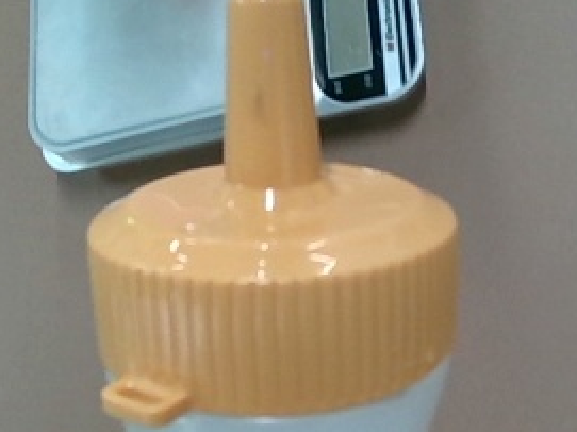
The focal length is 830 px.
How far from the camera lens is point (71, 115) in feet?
1.37

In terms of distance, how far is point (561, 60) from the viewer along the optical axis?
1.198 feet

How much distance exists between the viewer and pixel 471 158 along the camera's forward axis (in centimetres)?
36.9

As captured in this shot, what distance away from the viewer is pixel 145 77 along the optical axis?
406 mm

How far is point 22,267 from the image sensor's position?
45.2 centimetres

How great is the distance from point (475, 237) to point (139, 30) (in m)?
0.19

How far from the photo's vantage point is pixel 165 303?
0.10m

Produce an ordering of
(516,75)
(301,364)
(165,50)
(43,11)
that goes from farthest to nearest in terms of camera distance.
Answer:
(43,11)
(165,50)
(516,75)
(301,364)

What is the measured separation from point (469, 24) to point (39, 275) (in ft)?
0.83

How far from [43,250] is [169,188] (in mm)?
354

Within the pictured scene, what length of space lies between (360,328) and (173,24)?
0.33 meters

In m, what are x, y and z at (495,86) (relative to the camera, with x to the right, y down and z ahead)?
(0.094, -0.058, 0.374)

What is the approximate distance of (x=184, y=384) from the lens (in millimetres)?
99

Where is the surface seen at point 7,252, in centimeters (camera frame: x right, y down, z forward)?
(-15.1, 2.1, 45.9)

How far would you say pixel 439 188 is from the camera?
0.37m

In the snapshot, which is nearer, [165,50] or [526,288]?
[526,288]

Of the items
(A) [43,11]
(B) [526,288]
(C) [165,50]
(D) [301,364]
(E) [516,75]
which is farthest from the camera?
(A) [43,11]

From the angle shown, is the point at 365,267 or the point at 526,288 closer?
the point at 365,267

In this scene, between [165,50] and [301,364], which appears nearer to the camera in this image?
[301,364]

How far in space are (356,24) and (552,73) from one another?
92 millimetres

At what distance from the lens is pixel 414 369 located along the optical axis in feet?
0.34

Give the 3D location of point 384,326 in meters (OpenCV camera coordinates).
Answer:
(0.012, 0.013, 0.098)

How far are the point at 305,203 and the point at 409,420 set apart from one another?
0.106 feet
